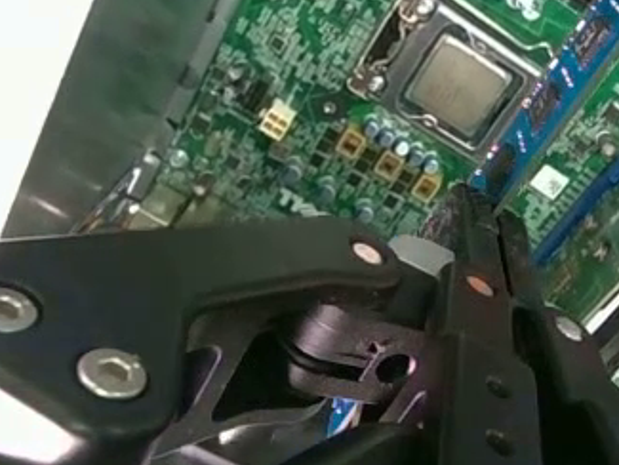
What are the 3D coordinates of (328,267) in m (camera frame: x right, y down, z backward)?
(0.003, 0.005, -0.107)

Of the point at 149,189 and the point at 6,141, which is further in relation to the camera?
the point at 149,189

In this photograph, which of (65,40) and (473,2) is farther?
(473,2)

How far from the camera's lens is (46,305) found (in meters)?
0.080

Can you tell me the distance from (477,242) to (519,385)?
0.051 metres

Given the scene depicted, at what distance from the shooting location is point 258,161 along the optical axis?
33.5cm

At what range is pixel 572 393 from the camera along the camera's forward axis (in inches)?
4.10

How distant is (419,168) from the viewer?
322 millimetres

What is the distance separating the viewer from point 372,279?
11.0cm

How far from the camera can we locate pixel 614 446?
0.290ft

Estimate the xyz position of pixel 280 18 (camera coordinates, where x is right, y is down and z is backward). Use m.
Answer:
(-0.010, -0.083, -0.305)

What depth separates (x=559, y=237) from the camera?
31.3 cm

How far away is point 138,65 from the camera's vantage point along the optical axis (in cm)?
24.3

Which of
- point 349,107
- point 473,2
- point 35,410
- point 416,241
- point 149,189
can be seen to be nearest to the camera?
point 35,410

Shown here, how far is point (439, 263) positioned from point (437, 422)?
53 mm

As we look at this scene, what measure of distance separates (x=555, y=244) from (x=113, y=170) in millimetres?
180

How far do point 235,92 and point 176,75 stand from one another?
0.024 m

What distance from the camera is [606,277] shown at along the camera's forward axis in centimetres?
26.0

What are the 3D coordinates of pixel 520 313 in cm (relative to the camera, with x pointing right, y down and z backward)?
(3.6, 1.4, -12.6)

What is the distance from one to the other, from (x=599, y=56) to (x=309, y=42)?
16.6 cm

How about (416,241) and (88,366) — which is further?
(416,241)

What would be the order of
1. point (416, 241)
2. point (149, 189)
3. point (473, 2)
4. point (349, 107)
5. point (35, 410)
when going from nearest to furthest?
point (35, 410) → point (416, 241) → point (473, 2) → point (349, 107) → point (149, 189)
